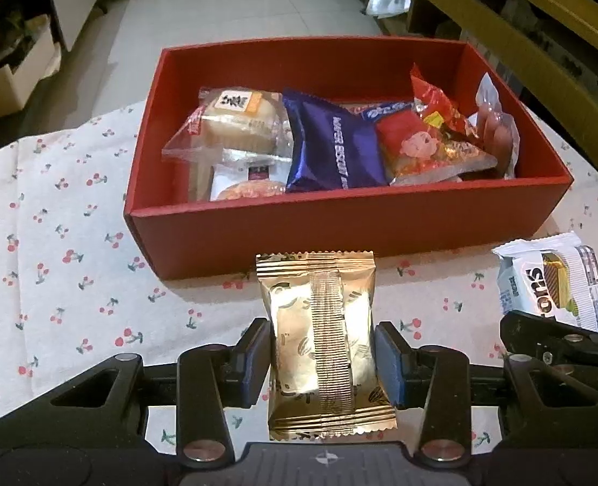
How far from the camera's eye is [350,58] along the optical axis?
1.106 ft

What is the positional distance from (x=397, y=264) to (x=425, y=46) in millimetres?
213

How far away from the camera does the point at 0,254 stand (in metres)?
0.259

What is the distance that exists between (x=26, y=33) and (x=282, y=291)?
0.906 m

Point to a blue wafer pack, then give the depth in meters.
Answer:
[327,144], 0.264 meters

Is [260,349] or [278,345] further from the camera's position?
[278,345]

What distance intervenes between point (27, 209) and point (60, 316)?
113mm

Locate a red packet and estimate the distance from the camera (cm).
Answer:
(414,138), 27.8 cm

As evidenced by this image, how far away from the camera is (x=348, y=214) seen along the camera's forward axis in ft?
0.745

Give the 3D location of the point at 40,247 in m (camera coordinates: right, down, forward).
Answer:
(-0.203, 0.004, 0.271)

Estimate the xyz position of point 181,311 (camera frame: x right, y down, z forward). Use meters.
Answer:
(-0.074, 0.043, 0.247)

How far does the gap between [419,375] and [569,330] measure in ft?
0.227

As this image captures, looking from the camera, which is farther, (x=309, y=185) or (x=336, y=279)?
(x=309, y=185)

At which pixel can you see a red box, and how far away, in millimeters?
[343,224], 233 millimeters

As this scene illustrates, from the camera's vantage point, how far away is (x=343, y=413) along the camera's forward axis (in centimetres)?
13.8

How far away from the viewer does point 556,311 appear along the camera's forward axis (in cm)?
15.3

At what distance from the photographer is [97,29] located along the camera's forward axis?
1.137 m

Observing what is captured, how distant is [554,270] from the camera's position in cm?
16.0

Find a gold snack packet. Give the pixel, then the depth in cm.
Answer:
(325,337), 15.2 cm

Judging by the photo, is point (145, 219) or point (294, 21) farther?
point (294, 21)

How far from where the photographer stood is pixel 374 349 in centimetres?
14.4
